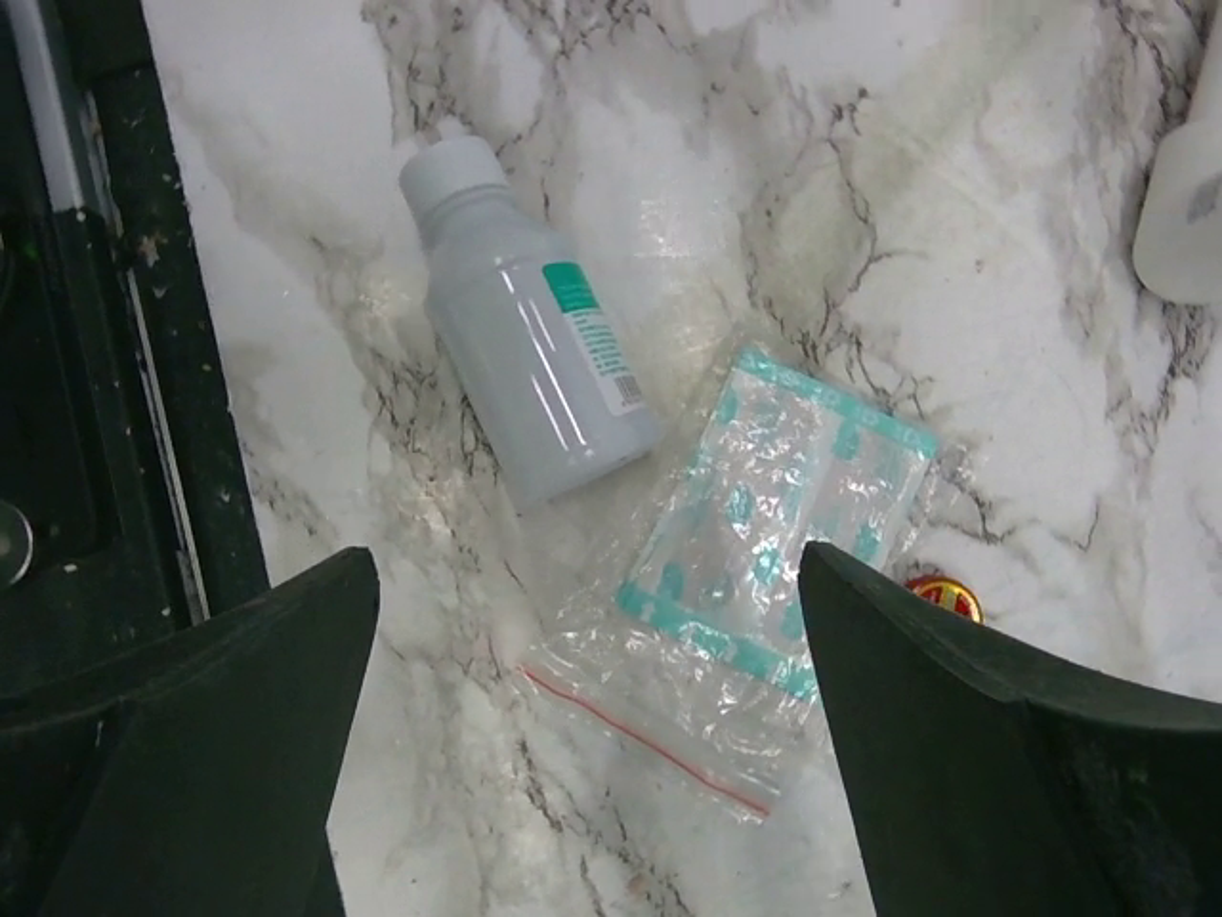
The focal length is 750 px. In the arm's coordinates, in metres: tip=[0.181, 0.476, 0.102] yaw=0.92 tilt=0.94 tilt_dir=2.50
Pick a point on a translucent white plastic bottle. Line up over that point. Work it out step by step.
Translucent white plastic bottle: at (548, 383)
Where the gripper would land: (602, 546)
Gap right in the picture ~ -0.012 m
Gap up in the picture ~ 0.044 m
Picture right, in the arm's axes = (cos(yaw), sin(yaw)) = (cos(0.92), sin(0.92)) = (0.606, 0.796)
Picture up, in the arm's axes = (-sin(yaw), cos(yaw)) = (-0.796, 0.606)
Move = gap right * picture right + gap up * picture up = -0.012 * (0.606, 0.796) + 0.044 * (-0.796, 0.606) = (-0.042, 0.017) m
Target = tip + move = (0.181, 0.476) + (-0.042, 0.017) = (0.139, 0.493) m
Distance to move = sqrt((-0.042)**2 + 0.017**2) = 0.045 m
Lined up before moving (within 0.02 m)? 0.045 >= 0.02, so no
